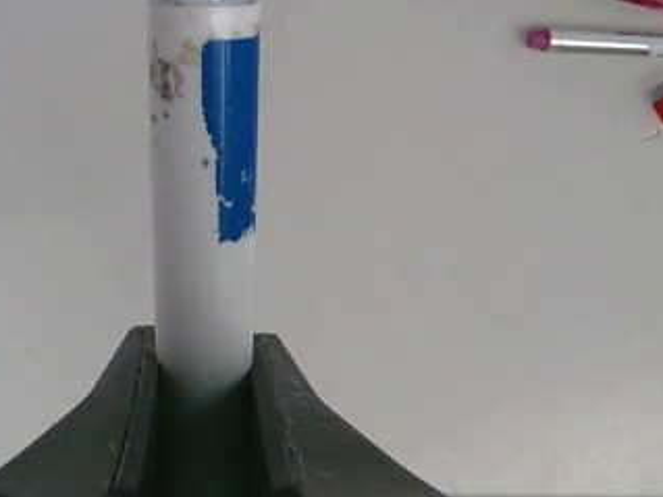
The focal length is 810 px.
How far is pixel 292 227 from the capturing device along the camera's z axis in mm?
368

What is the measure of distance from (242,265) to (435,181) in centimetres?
27.4

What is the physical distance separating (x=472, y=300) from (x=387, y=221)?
52 mm

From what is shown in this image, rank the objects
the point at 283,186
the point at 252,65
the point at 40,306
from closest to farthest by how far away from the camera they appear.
the point at 252,65
the point at 40,306
the point at 283,186

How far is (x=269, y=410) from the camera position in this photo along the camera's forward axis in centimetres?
10.4

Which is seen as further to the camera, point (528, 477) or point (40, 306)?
point (528, 477)

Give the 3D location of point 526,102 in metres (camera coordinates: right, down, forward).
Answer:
(0.089, -0.068, 0.392)

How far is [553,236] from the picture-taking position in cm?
38.7

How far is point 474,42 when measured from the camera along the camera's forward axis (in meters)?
0.391

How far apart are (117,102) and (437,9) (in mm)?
156

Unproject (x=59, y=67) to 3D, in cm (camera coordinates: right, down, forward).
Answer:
(-12.5, -8.4, 35.9)

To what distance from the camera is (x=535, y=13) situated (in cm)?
39.8

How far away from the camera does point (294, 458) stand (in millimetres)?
88

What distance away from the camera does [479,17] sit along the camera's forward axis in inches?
15.48

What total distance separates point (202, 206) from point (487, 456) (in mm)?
292

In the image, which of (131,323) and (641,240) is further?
(641,240)

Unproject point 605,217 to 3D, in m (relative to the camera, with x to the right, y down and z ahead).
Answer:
(0.124, -0.014, 0.392)

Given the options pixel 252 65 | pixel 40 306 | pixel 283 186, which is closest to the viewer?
pixel 252 65

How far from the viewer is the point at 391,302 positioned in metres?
0.371

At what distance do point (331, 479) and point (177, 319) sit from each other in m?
0.041

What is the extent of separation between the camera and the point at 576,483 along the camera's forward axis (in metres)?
0.376

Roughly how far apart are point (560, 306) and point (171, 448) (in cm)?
29.1
